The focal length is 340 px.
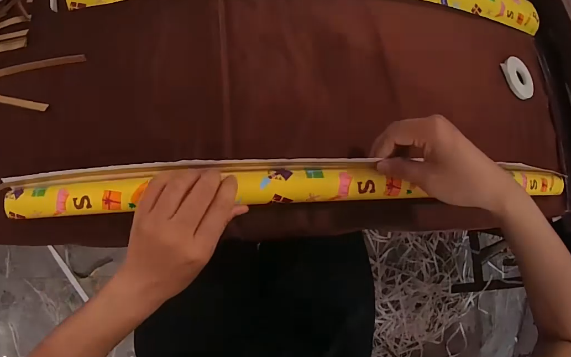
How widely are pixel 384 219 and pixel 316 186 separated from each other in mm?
98

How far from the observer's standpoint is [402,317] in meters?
1.089

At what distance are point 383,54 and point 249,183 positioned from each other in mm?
228

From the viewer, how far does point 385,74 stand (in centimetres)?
36.9

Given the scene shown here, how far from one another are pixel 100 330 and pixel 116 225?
0.335 feet

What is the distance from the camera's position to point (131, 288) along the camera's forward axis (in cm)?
25.0

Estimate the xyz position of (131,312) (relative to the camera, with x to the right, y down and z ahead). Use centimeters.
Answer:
(-13.0, 11.6, 25.6)

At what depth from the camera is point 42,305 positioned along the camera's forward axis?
927 millimetres

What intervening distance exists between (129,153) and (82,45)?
144 millimetres

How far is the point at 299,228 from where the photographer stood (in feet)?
1.088

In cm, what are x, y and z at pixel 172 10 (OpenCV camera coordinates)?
(-11.1, -19.2, 33.1)

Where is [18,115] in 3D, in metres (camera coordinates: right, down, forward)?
(-0.280, -0.080, 0.281)

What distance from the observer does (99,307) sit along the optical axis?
25.4cm

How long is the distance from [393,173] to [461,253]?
1.124 metres

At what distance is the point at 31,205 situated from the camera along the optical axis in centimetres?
25.6

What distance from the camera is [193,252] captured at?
9.55 inches

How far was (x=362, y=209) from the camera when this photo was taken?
33.8 cm

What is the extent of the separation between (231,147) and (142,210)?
0.109m
